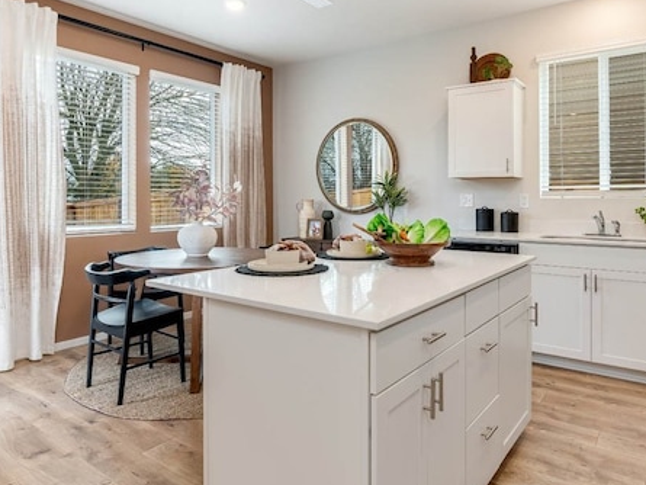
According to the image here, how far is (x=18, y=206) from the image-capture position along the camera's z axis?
3356 mm

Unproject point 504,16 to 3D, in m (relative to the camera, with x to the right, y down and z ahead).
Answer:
(1.43, -1.78, 3.98)

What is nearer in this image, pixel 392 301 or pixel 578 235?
pixel 392 301

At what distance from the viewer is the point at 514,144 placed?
3785 millimetres

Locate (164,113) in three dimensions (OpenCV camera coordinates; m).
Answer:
(-1.41, -1.14, 4.46)

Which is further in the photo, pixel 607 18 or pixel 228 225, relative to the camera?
pixel 228 225

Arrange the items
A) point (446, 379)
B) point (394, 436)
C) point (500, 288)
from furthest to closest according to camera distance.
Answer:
1. point (500, 288)
2. point (446, 379)
3. point (394, 436)

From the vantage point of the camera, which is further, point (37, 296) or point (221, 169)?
point (221, 169)

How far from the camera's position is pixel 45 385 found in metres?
3.03

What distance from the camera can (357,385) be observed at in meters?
1.21

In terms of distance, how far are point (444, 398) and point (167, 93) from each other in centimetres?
389

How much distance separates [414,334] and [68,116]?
348cm

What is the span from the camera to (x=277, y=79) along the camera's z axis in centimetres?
550

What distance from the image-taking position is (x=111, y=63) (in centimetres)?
398

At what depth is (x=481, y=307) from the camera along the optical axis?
1774 mm

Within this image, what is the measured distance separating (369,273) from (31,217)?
8.90 feet

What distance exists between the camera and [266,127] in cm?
547

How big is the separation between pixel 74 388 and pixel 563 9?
4233mm

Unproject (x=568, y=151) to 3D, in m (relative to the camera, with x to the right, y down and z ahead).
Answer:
(1.86, -0.69, 3.82)

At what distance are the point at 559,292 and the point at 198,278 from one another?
2.53 metres

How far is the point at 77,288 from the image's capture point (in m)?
3.87

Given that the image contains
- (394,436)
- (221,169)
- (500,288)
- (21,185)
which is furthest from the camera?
(221,169)

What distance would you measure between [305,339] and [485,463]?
100cm
